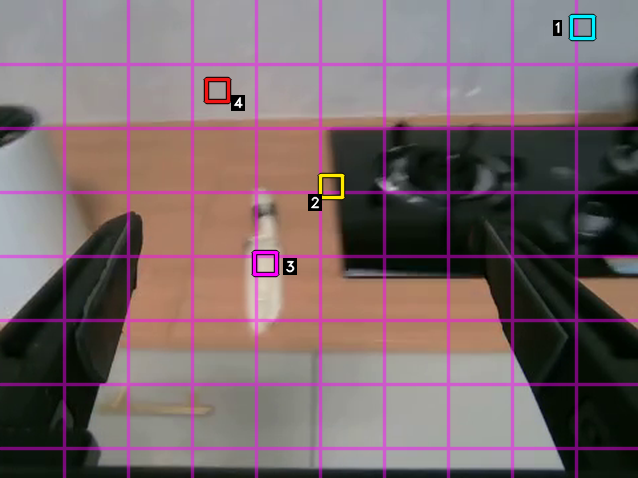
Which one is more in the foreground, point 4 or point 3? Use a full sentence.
Of point 4 and point 3, the one in front from the camera's view is point 3.
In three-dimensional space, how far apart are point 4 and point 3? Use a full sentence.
As the crow flies, point 4 to point 3 is 0.495 m.
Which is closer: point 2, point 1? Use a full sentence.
Between point 2 and point 1, the lens is nearest to point 2.
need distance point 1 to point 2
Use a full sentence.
The segment joining point 1 and point 2 has a length of 0.548 m.
